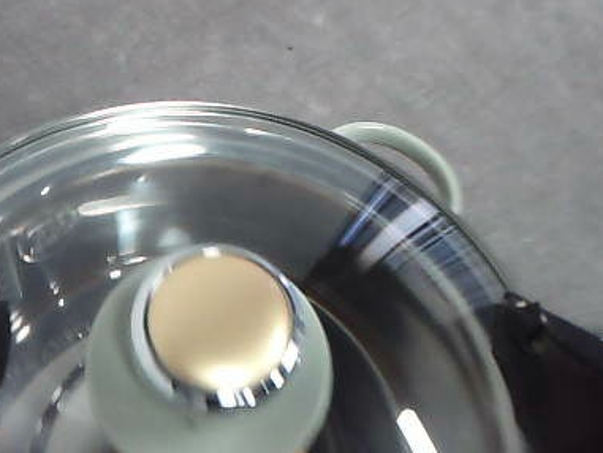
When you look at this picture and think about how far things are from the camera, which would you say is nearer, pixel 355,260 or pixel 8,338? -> pixel 8,338
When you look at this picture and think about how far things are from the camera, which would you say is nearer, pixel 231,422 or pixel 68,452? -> pixel 231,422
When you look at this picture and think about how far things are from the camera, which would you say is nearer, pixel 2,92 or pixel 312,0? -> pixel 2,92
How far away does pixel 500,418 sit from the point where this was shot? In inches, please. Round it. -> 11
